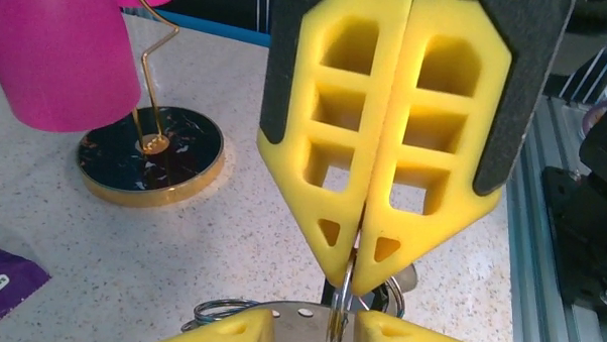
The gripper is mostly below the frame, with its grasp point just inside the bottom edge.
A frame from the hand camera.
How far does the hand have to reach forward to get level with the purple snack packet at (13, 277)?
Still 171 mm.
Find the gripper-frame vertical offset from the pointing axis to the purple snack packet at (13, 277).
Shift 132 mm down.
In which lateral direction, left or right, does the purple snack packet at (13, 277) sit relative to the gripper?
Left, no doubt.
